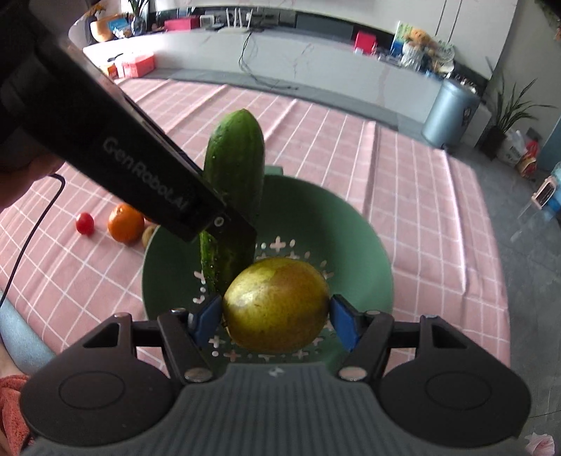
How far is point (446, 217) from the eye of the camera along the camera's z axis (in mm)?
353

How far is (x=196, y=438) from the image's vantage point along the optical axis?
0.035m

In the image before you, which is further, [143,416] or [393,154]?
[393,154]

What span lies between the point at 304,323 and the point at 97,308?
0.784 ft

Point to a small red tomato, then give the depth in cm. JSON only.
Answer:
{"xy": [85, 223], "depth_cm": 27.5}

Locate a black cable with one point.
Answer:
[31, 235]

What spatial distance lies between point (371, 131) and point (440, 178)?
0.537 feet

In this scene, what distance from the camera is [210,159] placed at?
0.144m

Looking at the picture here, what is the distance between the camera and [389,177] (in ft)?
1.284

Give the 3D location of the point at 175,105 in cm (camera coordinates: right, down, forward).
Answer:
(-21.2, -27.5, 47.9)

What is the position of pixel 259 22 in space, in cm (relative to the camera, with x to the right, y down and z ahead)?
(-11.0, -147.7, 138.2)

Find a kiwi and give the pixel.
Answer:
(149,236)

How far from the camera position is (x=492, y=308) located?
26.5 centimetres

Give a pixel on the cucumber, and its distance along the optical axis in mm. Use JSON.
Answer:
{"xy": [232, 196], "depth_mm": 150}

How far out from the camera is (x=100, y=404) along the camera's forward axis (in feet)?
0.127

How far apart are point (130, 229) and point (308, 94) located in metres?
1.470

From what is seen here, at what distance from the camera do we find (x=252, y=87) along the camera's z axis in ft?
4.697

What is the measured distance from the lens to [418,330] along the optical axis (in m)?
0.080

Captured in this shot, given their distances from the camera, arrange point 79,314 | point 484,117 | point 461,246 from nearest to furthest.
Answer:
point 79,314, point 461,246, point 484,117

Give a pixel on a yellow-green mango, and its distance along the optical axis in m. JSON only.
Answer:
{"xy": [276, 303], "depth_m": 0.119}

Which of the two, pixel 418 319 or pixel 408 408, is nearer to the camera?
pixel 408 408

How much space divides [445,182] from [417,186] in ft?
0.270
